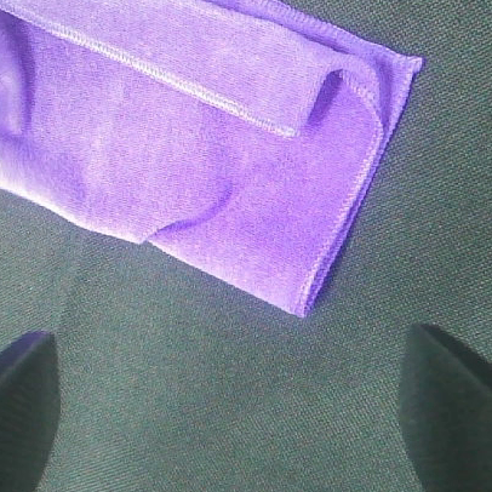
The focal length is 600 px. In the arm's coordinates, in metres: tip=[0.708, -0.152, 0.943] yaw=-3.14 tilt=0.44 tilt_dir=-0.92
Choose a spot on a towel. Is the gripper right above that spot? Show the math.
Towel: pixel (172, 109)
Where the gripper would land: (331, 291)
Offset right in the image ≈ -0.081 m
Offset up in the image ≈ 0.090 m
Image right, in the arm's axes = (cos(yaw), sin(yaw)) = (cos(-3.14), sin(-3.14)) = (-1.000, -0.002)
Image up, in the arm's axes = (-sin(yaw), cos(yaw)) = (0.002, -1.000)
Move = offset right × image right + offset up × image up = -0.081 × (-1.000, -0.002) + 0.090 × (0.002, -1.000) = (0.081, -0.090) m
Goal = tip + move = (0.708, -0.152) + (0.081, -0.090) = (0.789, -0.242) m
Distance to move = √(0.081² + (-0.090)²) = 0.121 m
Lined up (within 0.02 m)? 0.121 ≥ 0.02, so no
